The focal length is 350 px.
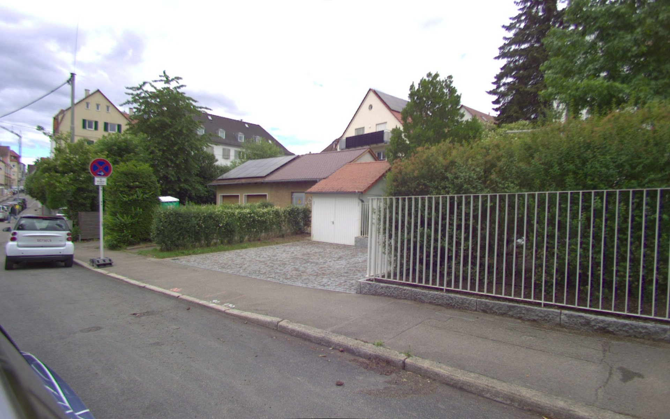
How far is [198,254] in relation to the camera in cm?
1235

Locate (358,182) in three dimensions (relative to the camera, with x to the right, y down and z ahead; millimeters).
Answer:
(1302, -1154, 16017)

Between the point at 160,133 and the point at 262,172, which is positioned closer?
the point at 262,172

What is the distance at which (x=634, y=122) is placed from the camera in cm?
420

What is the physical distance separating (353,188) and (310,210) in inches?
148

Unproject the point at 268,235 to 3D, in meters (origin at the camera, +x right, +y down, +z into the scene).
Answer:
(-2.93, 1.26, 16.79)

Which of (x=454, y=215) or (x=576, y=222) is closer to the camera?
(x=576, y=222)

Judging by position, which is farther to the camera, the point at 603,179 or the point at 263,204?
the point at 263,204

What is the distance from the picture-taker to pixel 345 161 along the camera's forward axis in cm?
1945

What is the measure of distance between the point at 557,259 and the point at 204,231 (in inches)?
484

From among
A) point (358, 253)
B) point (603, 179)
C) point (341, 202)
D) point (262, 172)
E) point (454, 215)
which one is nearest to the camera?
point (603, 179)

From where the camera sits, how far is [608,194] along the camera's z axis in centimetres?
417

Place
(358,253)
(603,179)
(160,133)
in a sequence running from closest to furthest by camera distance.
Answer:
(603,179) → (358,253) → (160,133)

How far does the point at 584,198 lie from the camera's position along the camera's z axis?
4.49 m

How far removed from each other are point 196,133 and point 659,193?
2860 cm

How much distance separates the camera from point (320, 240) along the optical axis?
55.4 feet

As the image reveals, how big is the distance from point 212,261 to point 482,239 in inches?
317

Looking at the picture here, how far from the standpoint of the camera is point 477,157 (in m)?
5.24

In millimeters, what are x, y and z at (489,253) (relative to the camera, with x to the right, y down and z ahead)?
(2547, 699, 5540)

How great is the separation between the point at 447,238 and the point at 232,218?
36.5ft

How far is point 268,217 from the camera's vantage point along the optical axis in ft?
53.3

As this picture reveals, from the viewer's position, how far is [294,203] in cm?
1794

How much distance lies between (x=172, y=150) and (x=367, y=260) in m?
23.0
